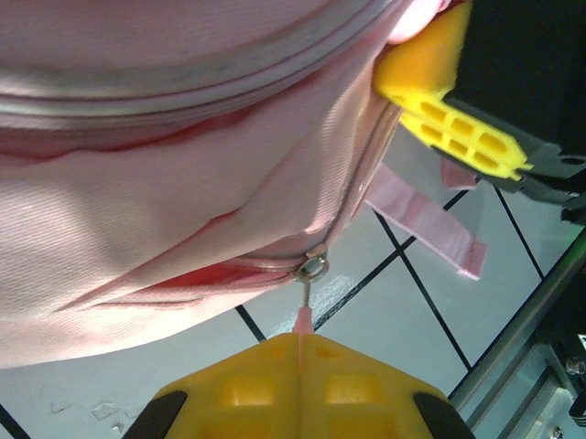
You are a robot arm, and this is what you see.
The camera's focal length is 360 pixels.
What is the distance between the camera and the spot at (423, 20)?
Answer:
~12.3 centimeters
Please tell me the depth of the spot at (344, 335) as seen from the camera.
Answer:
~20.6 centimeters
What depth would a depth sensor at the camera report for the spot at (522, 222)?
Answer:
~27.3 centimeters
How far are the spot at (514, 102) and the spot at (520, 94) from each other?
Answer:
~0.3 centimeters
